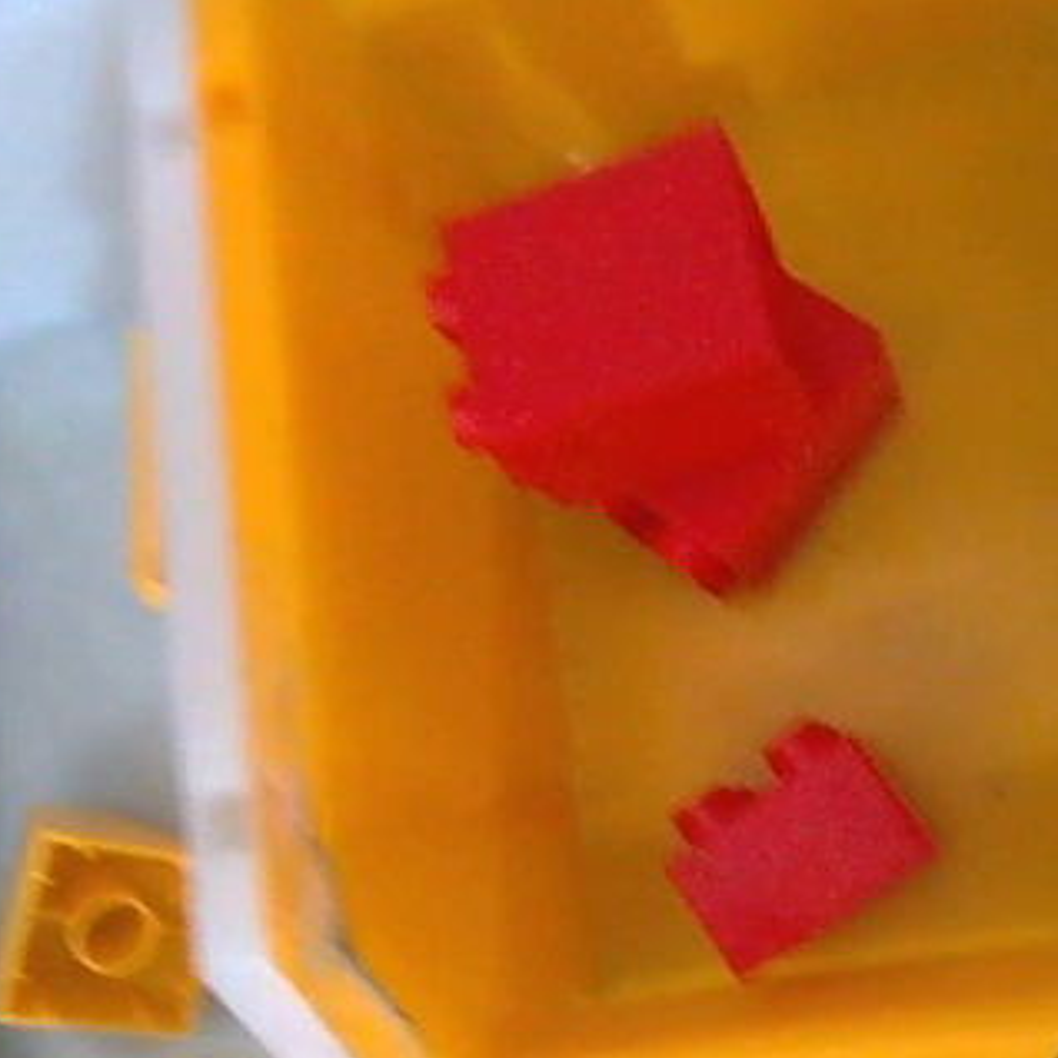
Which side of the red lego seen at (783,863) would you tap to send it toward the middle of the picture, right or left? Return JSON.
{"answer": "right"}
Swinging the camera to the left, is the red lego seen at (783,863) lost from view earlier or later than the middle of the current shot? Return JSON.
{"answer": "earlier"}
